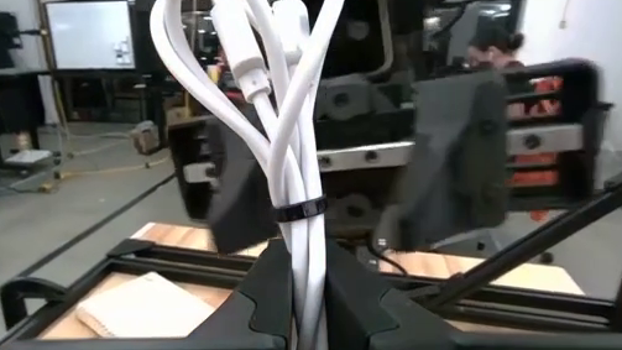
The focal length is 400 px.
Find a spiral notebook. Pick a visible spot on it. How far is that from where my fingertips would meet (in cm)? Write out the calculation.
Where the fingertips would meet: pixel (298, 258), depth ≈ 11.0 cm
Spiral notebook: pixel (146, 308), depth ≈ 55.3 cm
Forward = object depth - fingertip depth = 55.3 - 11.0 = 44.3 cm
Right of the fingertips ≈ -16.9 cm
Down from the fingertips ≈ 14.7 cm
Straight-line distance = √(forward² + right² + down²) = √(44.3² + (-16.9)² + 14.7²) = 49.6 cm
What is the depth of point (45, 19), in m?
4.40
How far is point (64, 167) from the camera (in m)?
4.11
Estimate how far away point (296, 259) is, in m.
0.09
